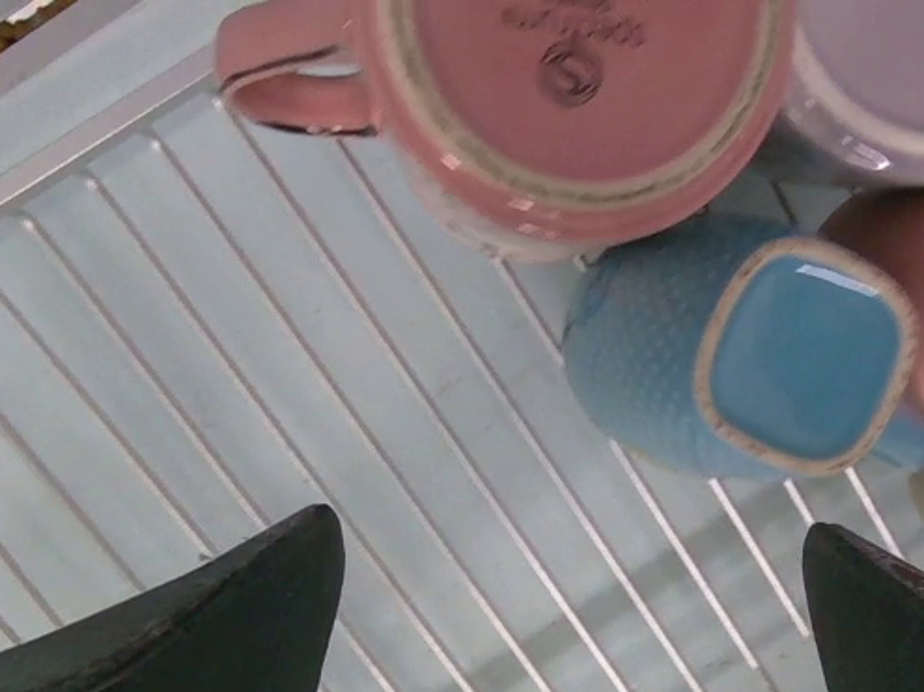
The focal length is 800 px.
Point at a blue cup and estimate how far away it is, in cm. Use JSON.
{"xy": [740, 334], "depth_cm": 17.8}
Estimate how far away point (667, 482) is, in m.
0.337
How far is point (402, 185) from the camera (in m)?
0.303
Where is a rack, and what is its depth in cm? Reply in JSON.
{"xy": [180, 344], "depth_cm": 30.4}
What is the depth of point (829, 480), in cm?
34.6
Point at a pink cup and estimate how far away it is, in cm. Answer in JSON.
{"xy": [575, 112], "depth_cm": 15.2}
